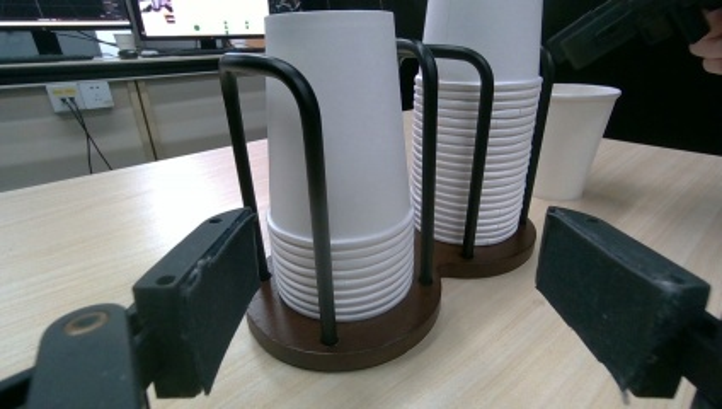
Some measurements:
How much distance lies between the point at (232, 350) and the wall outlet at (85, 94), point to point? Round it. Don't use digits.
one hundred forty-seven centimetres
Checking: how far is the single cup at (576, 142) from the point at (382, 321)? Round it. Don't use digits.
twenty-three centimetres
which one closer to camera, the single cup at (576, 142) or the wall outlet at (85, 94)?
the single cup
How far is the point at (516, 137) from where the picture was taken? Round it. Don't use digits.
twenty-one centimetres
Distance of the point at (232, 350) from the lens? Round it. Don't use digits.
eighteen centimetres
Which is nearer to the camera, would you say: the holder at (358, 336) or the point at (263, 104)?
the holder at (358, 336)
